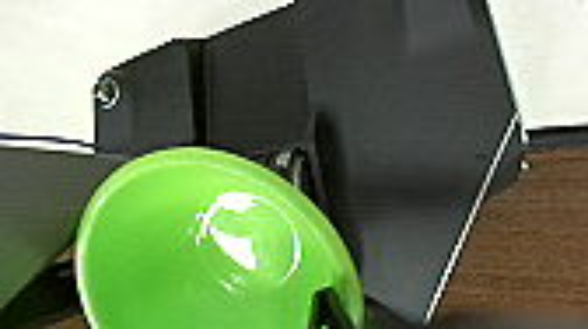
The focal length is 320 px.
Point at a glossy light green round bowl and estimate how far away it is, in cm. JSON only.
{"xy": [218, 246], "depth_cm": 17.1}
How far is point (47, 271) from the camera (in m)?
0.16
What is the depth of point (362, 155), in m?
0.39
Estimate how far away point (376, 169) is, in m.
0.38
